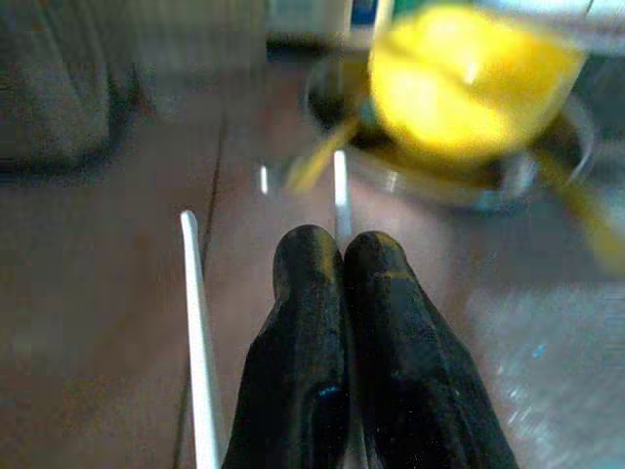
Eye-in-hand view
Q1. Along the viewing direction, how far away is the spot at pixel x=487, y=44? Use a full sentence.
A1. Seen from the camera, the spot at pixel x=487, y=44 lies at a depth of 8.2 inches.

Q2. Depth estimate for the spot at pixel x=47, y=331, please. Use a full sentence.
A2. The distance between the camera and the spot at pixel x=47, y=331 comes out to 5.8 inches.

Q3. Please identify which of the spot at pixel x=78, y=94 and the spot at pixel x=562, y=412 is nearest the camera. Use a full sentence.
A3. Out of the spot at pixel x=78, y=94 and the spot at pixel x=562, y=412, closest to the camera is the spot at pixel x=562, y=412.

